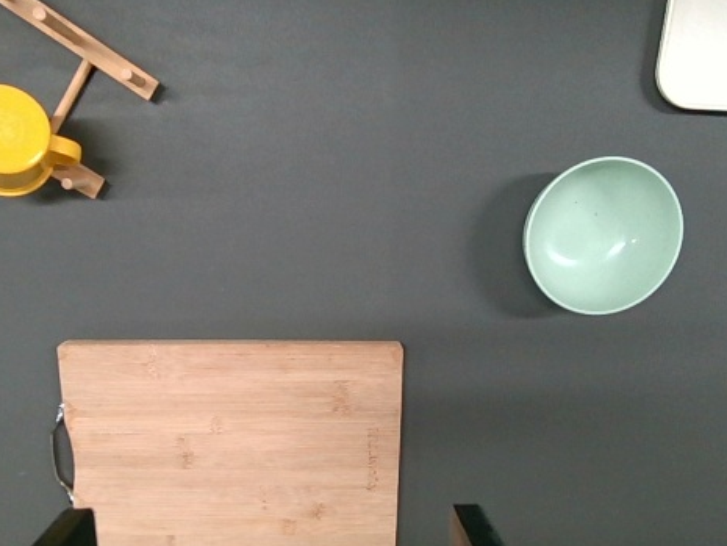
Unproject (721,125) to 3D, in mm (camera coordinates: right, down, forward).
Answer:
(323, -132, 585)

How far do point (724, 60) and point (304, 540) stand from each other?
0.60 metres

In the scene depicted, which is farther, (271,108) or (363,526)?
(363,526)

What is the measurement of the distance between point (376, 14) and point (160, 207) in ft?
0.84

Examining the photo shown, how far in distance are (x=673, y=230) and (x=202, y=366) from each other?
0.44 m

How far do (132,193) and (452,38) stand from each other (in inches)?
12.57

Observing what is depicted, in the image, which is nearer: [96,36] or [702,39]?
[96,36]

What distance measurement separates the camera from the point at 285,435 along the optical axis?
23.03 inches

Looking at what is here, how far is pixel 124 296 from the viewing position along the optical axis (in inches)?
22.20

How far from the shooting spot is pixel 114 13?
52.7cm

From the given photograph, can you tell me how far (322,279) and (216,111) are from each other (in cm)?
18.0

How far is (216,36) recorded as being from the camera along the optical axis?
0.54 meters

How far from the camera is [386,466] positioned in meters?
0.60

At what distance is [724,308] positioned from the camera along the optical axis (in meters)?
0.61

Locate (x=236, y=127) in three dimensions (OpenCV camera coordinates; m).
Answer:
(-0.115, -0.131, 0.550)

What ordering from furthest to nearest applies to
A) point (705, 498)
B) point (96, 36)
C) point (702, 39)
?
point (705, 498), point (702, 39), point (96, 36)

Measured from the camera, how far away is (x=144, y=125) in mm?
543

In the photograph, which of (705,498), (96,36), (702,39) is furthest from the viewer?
(705,498)

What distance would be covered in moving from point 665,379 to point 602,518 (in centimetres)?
16.0

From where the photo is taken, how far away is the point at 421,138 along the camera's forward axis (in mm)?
565

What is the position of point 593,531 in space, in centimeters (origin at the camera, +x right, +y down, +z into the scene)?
(24.2, 27.3, 63.9)

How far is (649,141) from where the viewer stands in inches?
22.90

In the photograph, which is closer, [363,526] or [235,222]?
[235,222]
